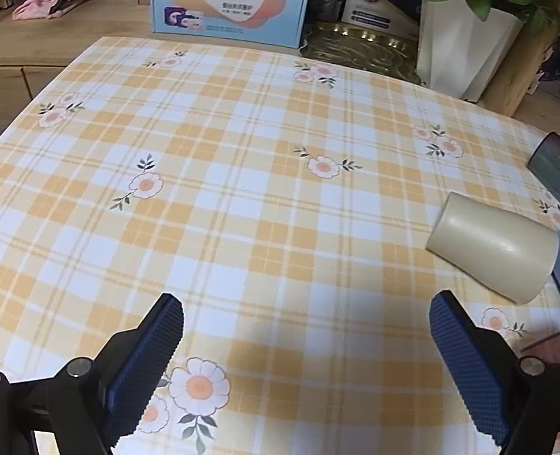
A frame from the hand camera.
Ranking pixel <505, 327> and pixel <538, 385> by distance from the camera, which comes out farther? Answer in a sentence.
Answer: Between pixel <538, 385> and pixel <505, 327>, the one that lies farther from the camera is pixel <505, 327>.
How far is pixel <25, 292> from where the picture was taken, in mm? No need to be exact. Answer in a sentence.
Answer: Relative to the camera, pixel <25, 292> sits at a depth of 217 millimetres.
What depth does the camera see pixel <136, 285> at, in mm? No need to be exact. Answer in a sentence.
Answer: The estimated depth of pixel <136, 285> from the camera is 239 millimetres.
